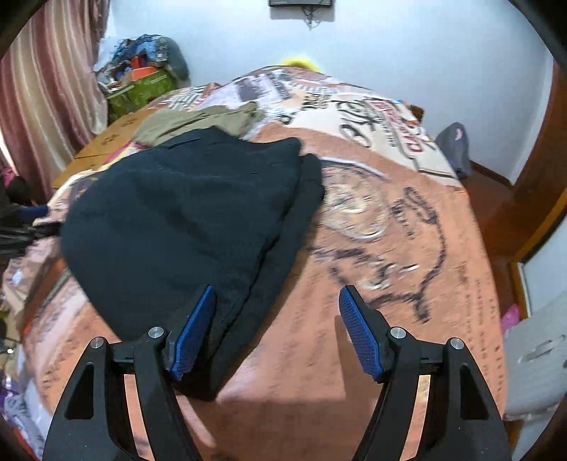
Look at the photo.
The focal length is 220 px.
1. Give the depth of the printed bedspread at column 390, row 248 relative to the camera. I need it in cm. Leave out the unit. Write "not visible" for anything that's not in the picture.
21.0
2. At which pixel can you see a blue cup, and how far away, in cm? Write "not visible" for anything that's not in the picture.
not visible
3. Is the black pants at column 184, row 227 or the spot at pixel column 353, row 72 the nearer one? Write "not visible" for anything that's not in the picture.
black pants at column 184, row 227
